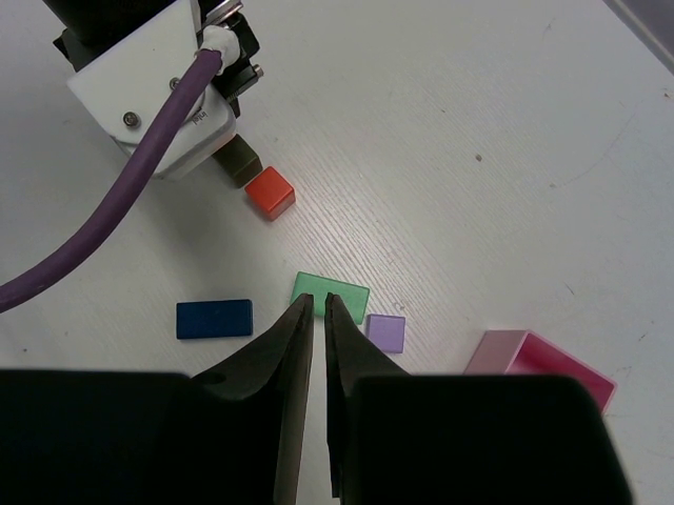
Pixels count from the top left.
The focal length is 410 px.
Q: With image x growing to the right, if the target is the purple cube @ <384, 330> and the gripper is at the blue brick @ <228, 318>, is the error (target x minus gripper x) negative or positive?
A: positive
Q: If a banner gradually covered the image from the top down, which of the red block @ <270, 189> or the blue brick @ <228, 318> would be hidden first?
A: the red block
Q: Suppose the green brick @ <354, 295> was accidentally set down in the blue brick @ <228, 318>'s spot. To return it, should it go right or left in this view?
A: right
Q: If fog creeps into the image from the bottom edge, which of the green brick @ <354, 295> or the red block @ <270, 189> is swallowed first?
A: the green brick
